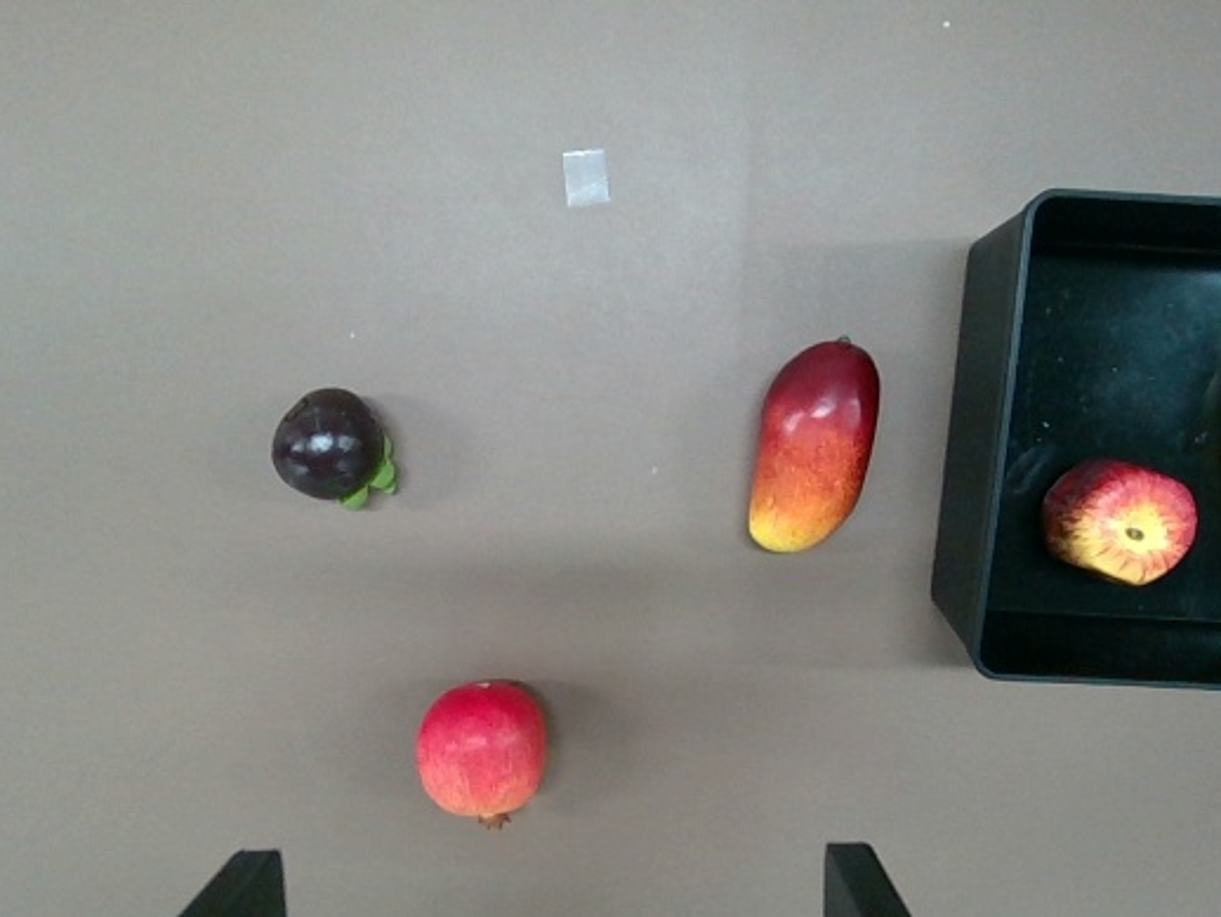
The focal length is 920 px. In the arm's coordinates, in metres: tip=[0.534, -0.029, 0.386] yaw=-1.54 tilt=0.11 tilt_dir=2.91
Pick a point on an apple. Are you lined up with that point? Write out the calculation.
Apple: pixel (1116, 517)
Where the gripper would land: (618, 501)
Gap right in the image ≈ 0.269 m
Gap up in the image ≈ -0.004 m
Image right, in the arm's axes = (cos(yaw), sin(yaw)) = (cos(-1.54), sin(-1.54)) = (0.031, -1.000)
Image up, in the arm's axes = (-sin(yaw), cos(yaw)) = (1.000, 0.031)
Move = gap right * image right + gap up * image up = 0.269 * (0.031, -1.000) + (-0.004) * (1.000, 0.031) = (0.004, -0.269) m
Target = tip + move = (0.534, -0.029) + (0.004, -0.269) = (0.538, -0.298) m
Length of the move = sqrt(0.004^2 + (-0.269)^2) = 0.269 m
Lined up (within 0.02 m)? 0.269 >= 0.02, so no
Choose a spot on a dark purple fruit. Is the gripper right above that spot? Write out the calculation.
Dark purple fruit: pixel (331, 451)
Where the gripper would land: (618, 501)
Gap right in the image ≈ -0.154 m
Gap up in the image ≈ 0.039 m
Image right, in the arm's axes = (cos(yaw), sin(yaw)) = (cos(-1.54), sin(-1.54)) = (0.031, -1.000)
Image up, in the arm's axes = (-sin(yaw), cos(yaw)) = (1.000, 0.031)
Move = gap right * image right + gap up * image up = -0.154 * (0.031, -1.000) + 0.039 * (1.000, 0.031) = (0.034, 0.155) m
Target = tip + move = (0.534, -0.029) + (0.034, 0.155) = (0.568, 0.126) m
Length of the move = sqrt(0.034^2 + 0.155^2) = 0.159 m
Lined up (within 0.02 m)? 0.159 >= 0.02, so no
